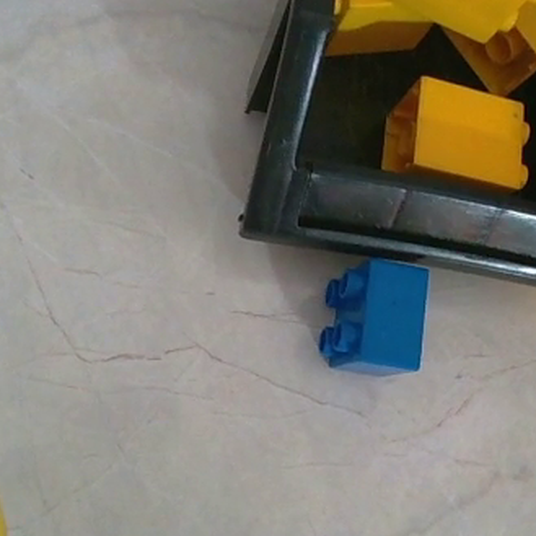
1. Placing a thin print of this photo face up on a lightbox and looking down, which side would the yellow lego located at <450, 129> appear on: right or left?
right
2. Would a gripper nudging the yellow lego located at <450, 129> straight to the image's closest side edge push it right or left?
right
